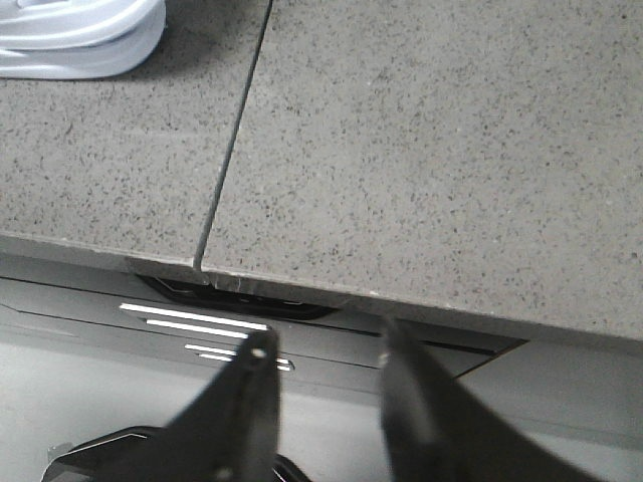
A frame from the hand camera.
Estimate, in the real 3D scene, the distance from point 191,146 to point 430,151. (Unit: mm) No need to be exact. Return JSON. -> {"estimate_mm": 144}
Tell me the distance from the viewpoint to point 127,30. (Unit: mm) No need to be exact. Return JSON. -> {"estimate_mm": 275}
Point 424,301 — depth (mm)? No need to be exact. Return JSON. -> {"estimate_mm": 260}
